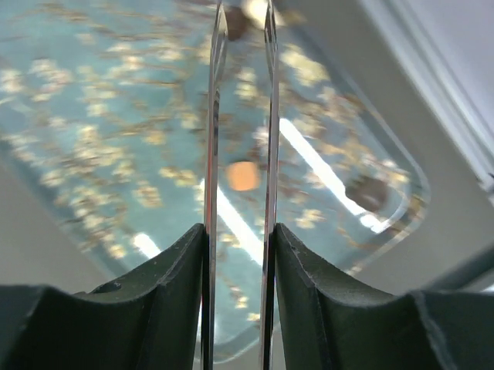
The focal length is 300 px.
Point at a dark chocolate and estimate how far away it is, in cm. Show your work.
Location: (368, 193)
Endpoints: (352, 181), (386, 202)
Span in pixels = √((386 - 352)² + (202 - 181)²) = 40 px
Actual span ≈ 3.7 cm
Distance from the camera = focal length × actual span / span in pixels = 300 × 3.7 / 40 = 27.8 cm
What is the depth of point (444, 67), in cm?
29.0
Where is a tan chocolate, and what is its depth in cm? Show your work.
Location: (244, 176)
Endpoints: (227, 176), (258, 176)
Span in pixels = 258 - 227 = 31 px
Actual span ≈ 3.1 cm
Distance from the camera = focal length × actual span / span in pixels = 300 × 3.1 / 31 = 30.0 cm
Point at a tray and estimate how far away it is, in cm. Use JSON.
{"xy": [93, 139], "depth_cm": 30.5}
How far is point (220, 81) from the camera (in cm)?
28.7
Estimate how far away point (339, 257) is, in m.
0.312
